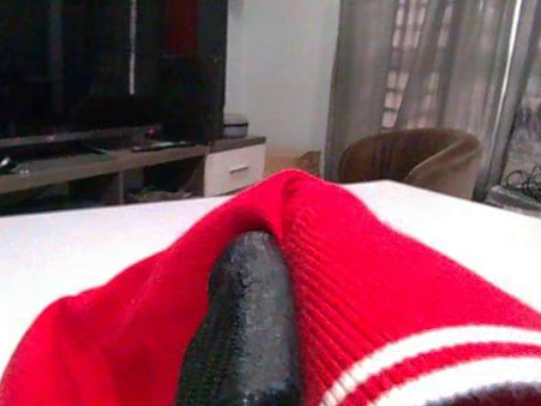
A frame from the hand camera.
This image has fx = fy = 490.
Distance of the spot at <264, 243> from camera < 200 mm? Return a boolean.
True

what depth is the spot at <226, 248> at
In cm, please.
Estimated at 8.3 cm.

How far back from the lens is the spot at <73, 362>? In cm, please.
That's 11.6 cm.

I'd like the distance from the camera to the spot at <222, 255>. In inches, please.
About 3.2 in.

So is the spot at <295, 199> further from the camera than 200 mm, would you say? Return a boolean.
False

